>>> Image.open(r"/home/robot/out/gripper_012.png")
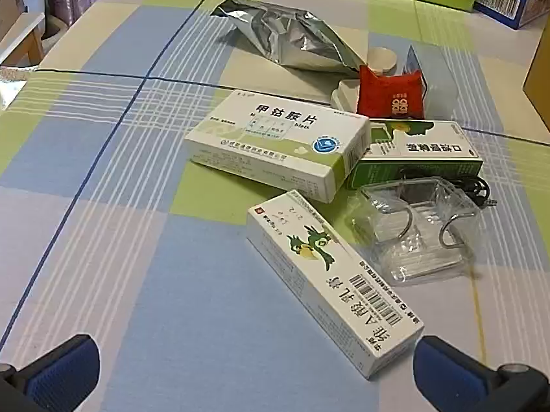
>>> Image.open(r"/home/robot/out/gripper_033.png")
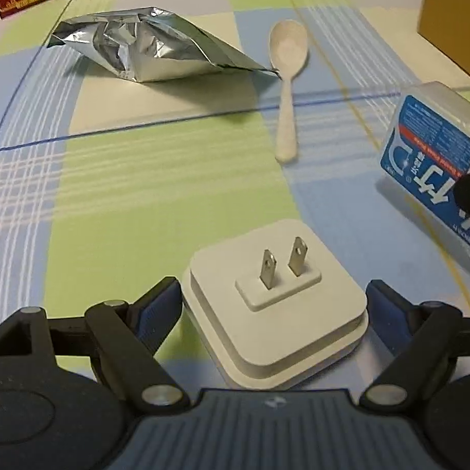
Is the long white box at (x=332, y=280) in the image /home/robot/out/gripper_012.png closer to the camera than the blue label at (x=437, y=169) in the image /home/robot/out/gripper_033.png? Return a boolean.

false

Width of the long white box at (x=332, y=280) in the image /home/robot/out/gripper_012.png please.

around 4.4 cm

